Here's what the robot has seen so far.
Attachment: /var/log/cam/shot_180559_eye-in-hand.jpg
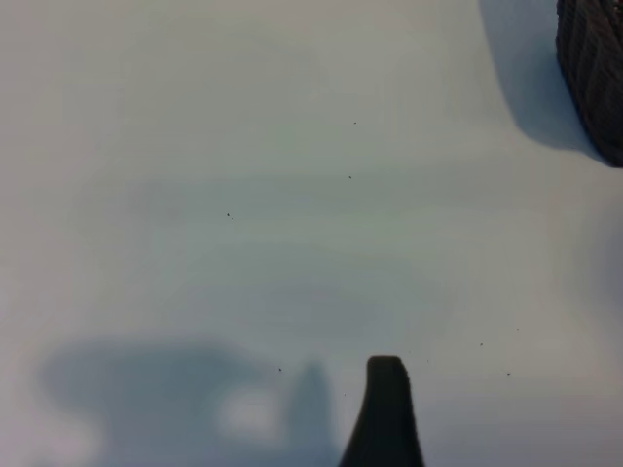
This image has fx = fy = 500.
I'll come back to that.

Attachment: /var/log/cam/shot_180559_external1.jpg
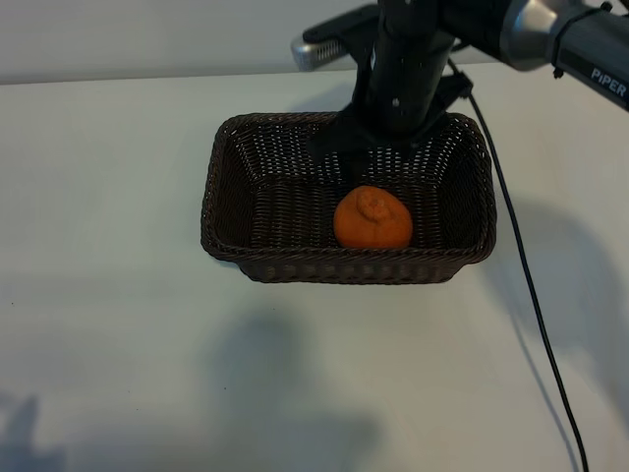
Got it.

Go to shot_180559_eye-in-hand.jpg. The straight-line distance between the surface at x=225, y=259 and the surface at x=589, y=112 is 25 cm.
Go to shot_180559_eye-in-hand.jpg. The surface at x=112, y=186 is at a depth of 31 cm.
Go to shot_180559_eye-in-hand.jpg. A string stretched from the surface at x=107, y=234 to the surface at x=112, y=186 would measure 3 cm.
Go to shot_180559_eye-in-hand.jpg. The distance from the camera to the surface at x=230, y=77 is 35 cm.
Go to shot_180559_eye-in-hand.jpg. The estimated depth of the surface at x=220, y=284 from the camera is 28 cm.
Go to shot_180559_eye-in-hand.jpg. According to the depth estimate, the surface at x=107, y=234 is 30 cm from the camera.
